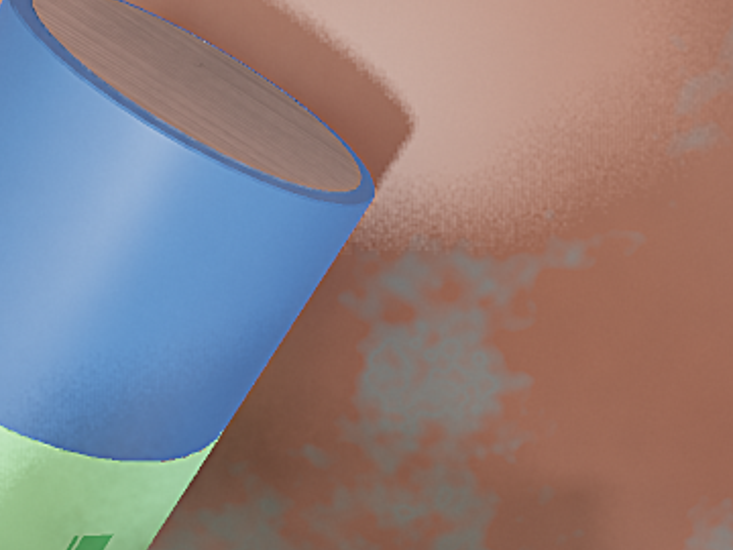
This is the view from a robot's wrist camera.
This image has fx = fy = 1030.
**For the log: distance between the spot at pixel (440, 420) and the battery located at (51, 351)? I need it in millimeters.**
Straight line: 48mm.

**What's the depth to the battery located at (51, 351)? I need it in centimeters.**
It's about 7.8cm away.

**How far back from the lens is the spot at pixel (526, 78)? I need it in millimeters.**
Roughly 101mm from the viewpoint.

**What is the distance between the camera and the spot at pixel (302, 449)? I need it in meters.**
0.116m from the camera.

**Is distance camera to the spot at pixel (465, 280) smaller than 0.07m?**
no

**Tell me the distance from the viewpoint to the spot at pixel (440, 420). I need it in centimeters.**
It's about 11.3cm away.

